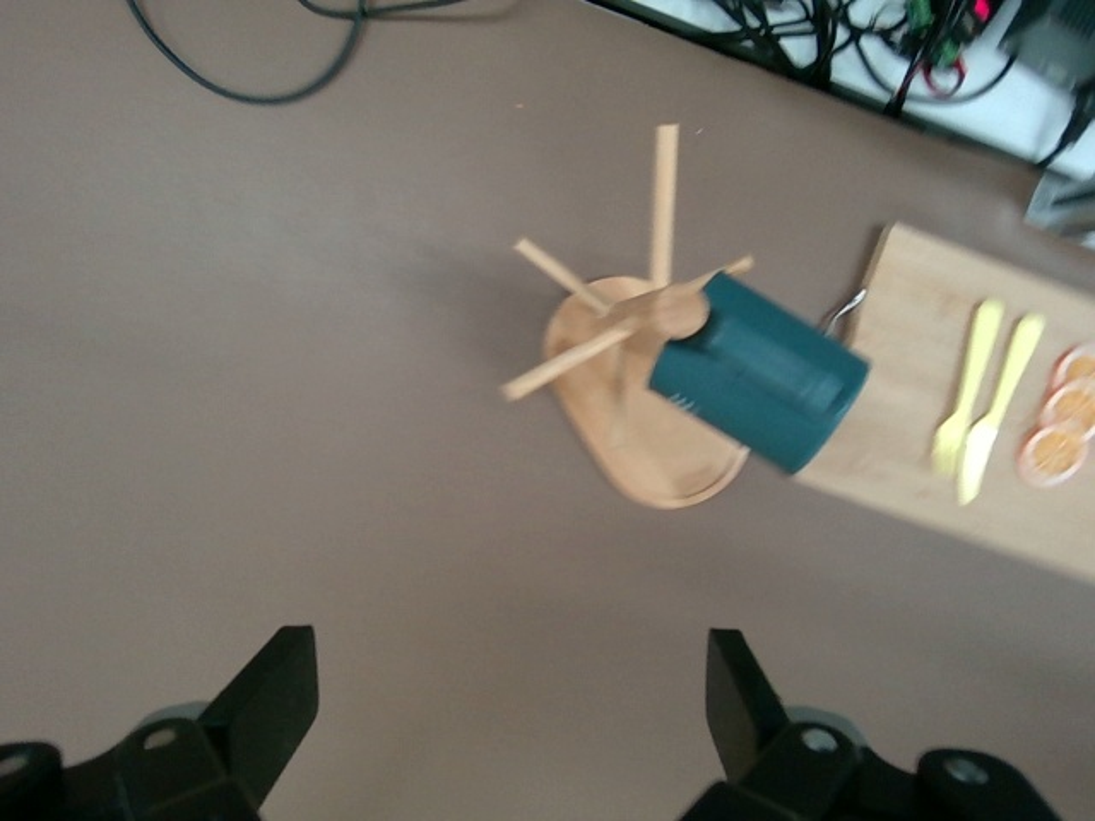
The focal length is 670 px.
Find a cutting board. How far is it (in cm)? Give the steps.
Location: (926, 283)
Opposite edges: (944, 531), (1032, 275)
Size in the image = √((1032 − 944)² + (531 − 275)²) = 271 px
Real size ≈ 24.2 cm
Depth = focal length × real size / size in the image = 670 × 24.2 / 271 = 59.8 cm
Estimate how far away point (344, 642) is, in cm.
60.3
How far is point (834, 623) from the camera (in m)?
0.630
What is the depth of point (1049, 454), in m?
0.603
